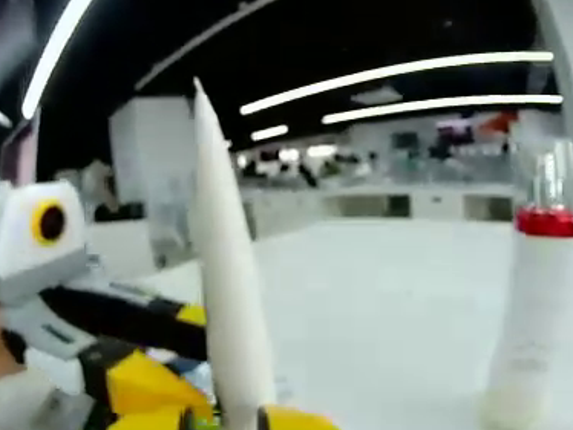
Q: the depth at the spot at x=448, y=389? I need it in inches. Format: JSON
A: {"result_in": 7.4}
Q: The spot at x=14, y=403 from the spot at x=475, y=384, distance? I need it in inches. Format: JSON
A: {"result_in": 15.2}
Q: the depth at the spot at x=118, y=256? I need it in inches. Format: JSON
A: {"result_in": 73.1}
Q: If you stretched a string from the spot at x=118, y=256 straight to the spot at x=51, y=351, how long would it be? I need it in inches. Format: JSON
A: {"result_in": 78.7}
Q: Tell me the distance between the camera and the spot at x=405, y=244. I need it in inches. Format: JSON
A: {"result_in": 25.3}
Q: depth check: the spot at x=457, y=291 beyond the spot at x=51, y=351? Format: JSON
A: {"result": true}
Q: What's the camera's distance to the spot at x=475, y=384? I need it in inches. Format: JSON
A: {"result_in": 7.3}
